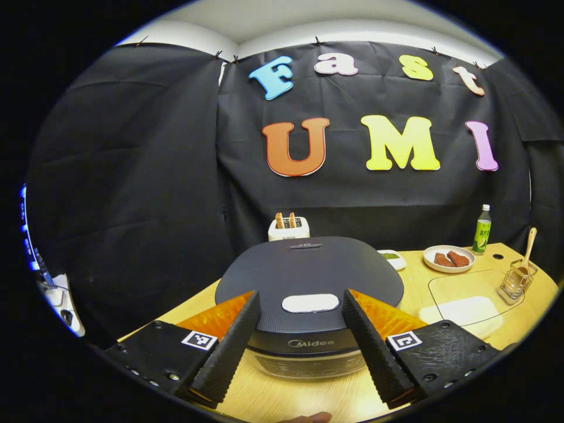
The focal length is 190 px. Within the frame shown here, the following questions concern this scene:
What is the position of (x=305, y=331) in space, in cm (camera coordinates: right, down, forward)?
(1.3, 9.7, 10.8)

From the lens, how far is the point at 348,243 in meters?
0.26

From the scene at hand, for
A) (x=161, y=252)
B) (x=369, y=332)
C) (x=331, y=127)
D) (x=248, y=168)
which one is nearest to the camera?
(x=369, y=332)

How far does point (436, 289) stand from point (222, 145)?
1048 mm

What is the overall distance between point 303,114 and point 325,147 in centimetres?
21.4

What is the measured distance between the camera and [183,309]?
35.3cm

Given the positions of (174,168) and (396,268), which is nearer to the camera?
(396,268)

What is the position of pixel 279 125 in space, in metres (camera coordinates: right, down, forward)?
(-0.024, -0.447, 0.779)

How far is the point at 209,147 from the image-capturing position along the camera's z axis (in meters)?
0.82

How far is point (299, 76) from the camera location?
71.2cm

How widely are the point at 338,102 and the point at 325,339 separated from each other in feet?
3.00

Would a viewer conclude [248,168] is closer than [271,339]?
No

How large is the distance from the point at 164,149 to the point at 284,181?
0.56 metres

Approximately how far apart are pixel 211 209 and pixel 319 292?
78.7 cm

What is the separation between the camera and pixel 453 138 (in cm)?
50.6

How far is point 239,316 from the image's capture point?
99mm

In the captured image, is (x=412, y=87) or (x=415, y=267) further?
(x=412, y=87)

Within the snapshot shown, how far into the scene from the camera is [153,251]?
61.5 cm

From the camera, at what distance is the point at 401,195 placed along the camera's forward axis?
2.118 ft

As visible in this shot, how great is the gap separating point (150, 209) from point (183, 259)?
0.28 meters

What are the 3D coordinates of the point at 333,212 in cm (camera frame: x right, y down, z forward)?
(21.4, 0.7, 75.1)

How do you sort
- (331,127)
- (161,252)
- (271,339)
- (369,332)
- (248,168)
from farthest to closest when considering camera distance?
(248,168)
(331,127)
(161,252)
(271,339)
(369,332)

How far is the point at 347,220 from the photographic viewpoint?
735 millimetres
